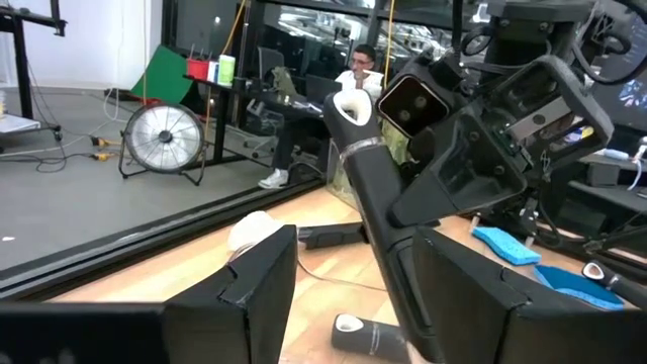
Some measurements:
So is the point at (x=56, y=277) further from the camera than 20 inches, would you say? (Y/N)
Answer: N
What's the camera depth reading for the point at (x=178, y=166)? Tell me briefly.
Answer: From where the picture was taken, the point at (x=178, y=166) is about 111.0 inches away.
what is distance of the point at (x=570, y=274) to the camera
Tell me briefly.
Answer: The distance from the camera to the point at (x=570, y=274) is 21.0 inches.
